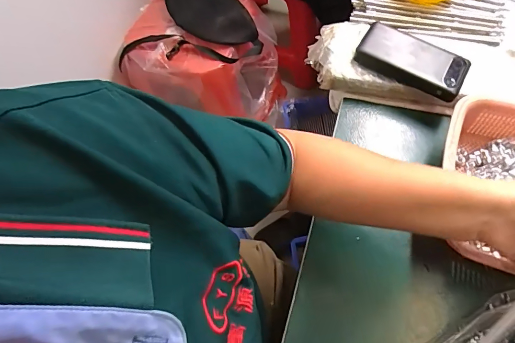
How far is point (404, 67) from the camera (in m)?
0.50
